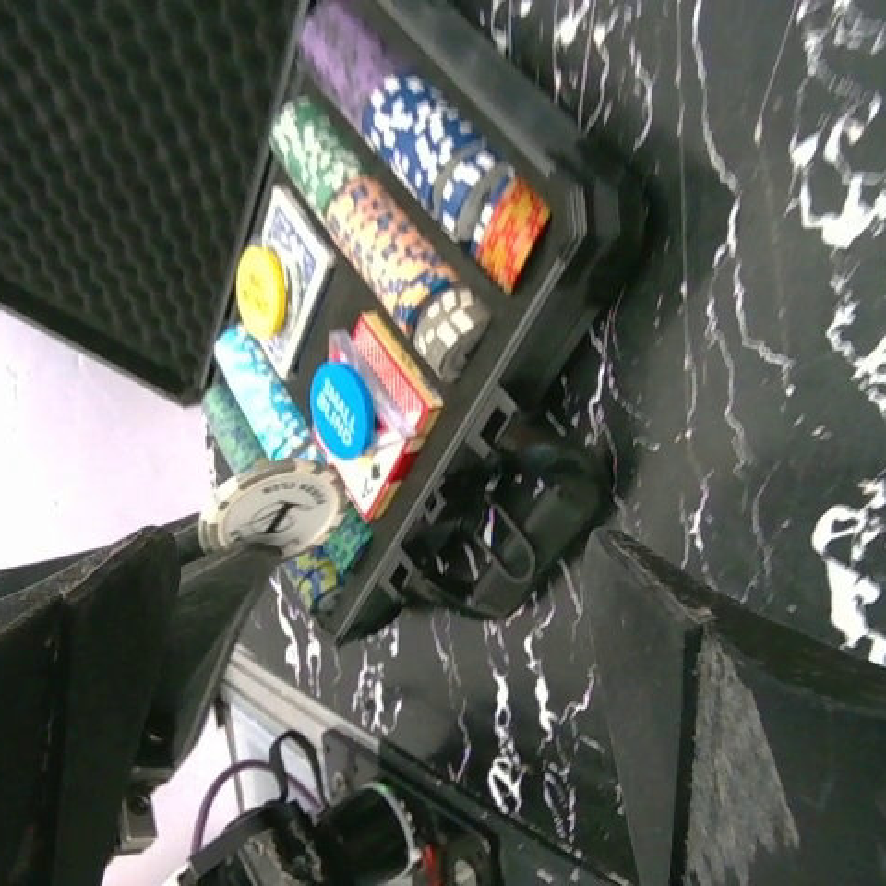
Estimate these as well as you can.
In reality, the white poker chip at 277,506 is 0.037 meters wide.
